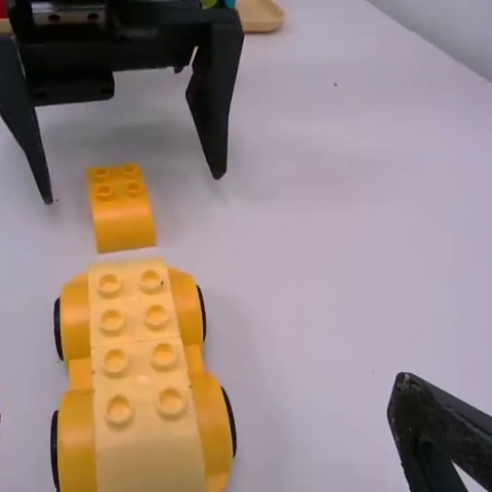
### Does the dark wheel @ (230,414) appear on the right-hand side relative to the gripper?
Yep.

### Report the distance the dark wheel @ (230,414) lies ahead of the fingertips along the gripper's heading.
3.2 centimetres ahead.

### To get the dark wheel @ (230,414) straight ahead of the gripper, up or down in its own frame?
Go down.

